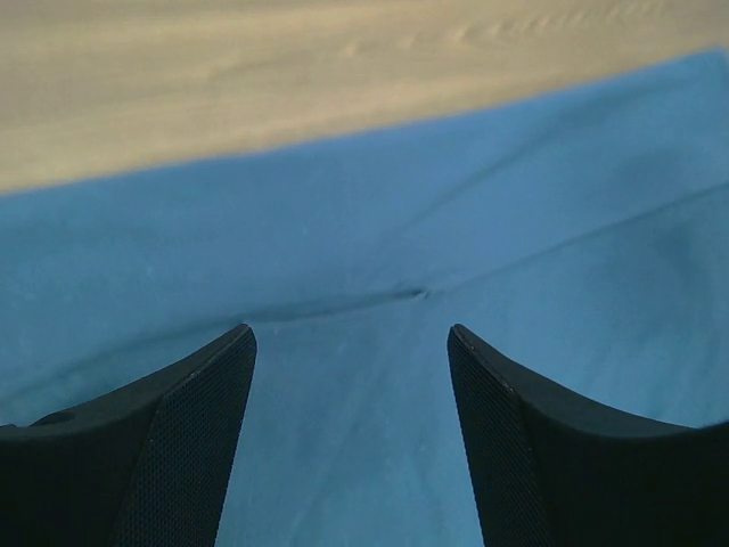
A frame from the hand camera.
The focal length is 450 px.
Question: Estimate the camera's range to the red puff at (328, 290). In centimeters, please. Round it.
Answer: not in this picture

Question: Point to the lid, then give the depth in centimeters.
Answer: lid not visible

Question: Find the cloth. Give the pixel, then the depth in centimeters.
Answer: (376, 342), 28 cm

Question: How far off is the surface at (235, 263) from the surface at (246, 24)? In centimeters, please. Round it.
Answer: 16

